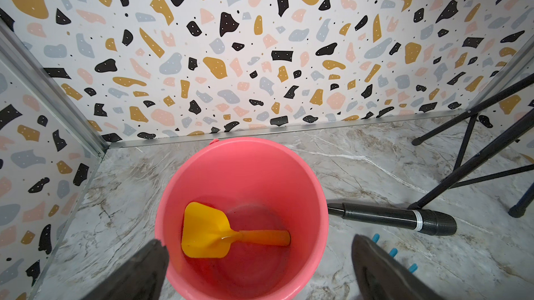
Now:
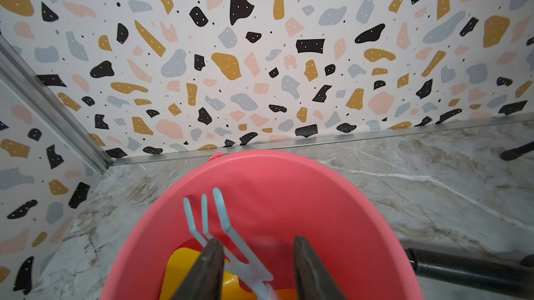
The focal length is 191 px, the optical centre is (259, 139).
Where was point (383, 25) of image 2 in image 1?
[335, 44]
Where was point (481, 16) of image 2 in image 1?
[402, 42]
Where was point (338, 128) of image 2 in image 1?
[304, 119]
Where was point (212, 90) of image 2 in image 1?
[202, 86]
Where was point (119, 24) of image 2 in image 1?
[125, 30]
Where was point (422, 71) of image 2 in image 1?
[364, 78]
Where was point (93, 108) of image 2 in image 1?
[94, 98]
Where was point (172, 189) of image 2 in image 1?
[186, 162]
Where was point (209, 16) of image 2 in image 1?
[203, 29]
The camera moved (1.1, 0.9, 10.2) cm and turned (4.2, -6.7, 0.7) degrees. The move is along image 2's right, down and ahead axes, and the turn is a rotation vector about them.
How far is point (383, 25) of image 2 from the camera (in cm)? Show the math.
Match in image 1: (335, 44)
Lens distortion: small, but non-square pixels can throw off triangulation
Depth ~ 33.6 cm
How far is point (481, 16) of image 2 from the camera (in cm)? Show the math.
Match in image 1: (402, 42)
Lens distortion: small, but non-square pixels can throw off triangulation
Depth ~ 33.2 cm
